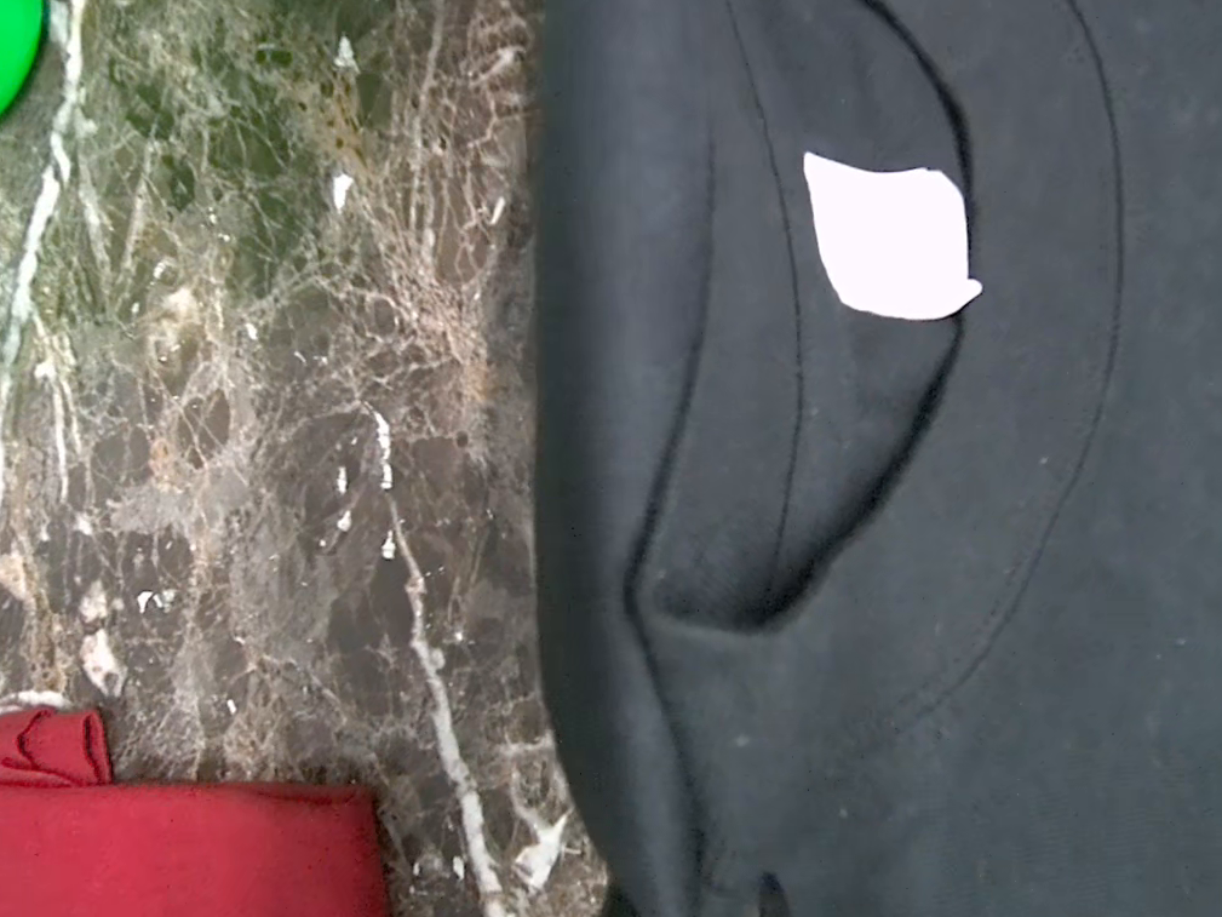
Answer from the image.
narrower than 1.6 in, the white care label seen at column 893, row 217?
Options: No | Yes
Yes

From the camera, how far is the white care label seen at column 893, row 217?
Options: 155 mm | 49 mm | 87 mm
155 mm

